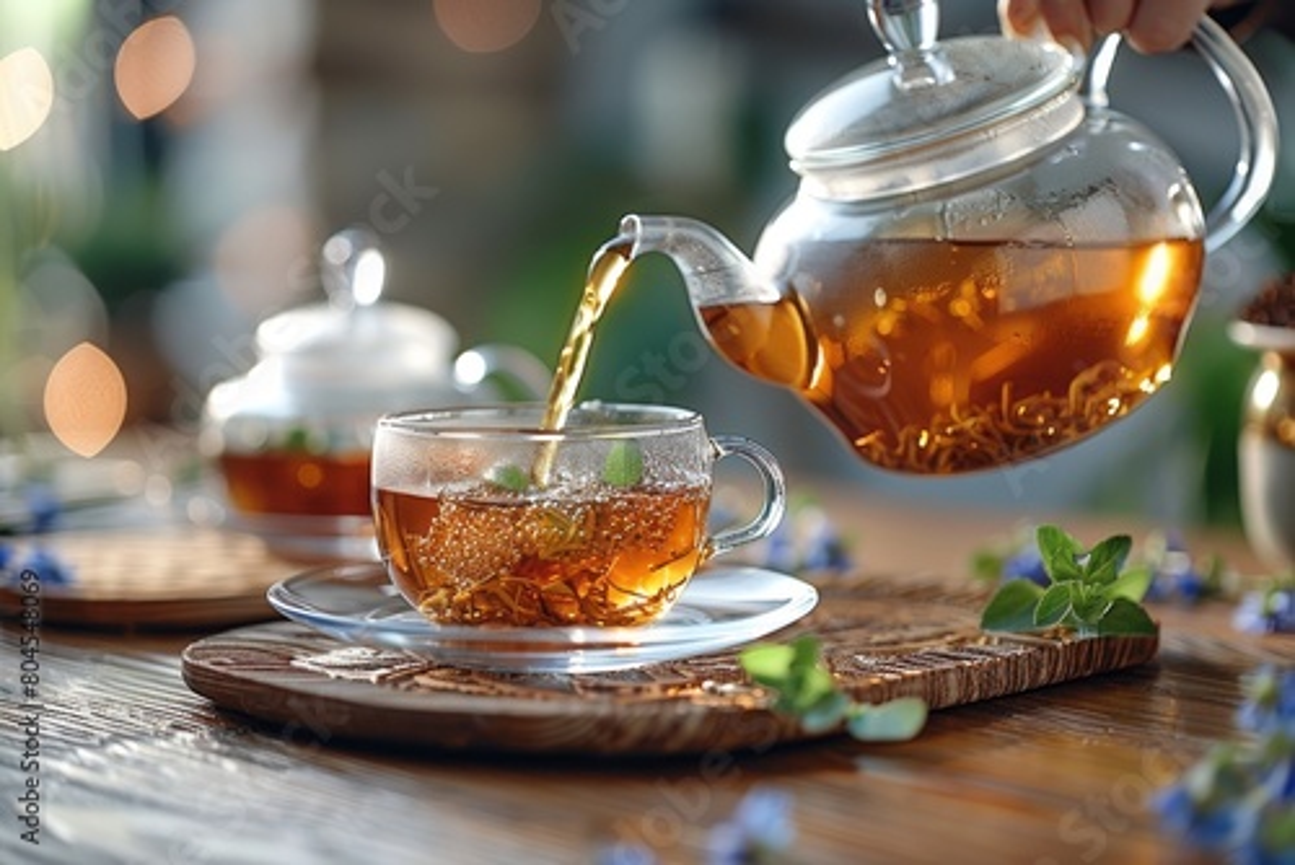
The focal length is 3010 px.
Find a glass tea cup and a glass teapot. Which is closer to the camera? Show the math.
Glass tea cup: pixel (555, 514), depth ≈ 79.8 cm
Glass teapot: pixel (340, 394), depth ≈ 109.4 cm
Comparison: 79.8 < 109.4
Answer: glass tea cup
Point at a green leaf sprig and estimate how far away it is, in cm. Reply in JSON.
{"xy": [824, 695], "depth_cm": 74.9}
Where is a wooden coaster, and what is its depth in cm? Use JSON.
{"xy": [656, 695], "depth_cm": 77.1}
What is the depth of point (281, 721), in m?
0.786
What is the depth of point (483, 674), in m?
0.799
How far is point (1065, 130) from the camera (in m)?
0.862
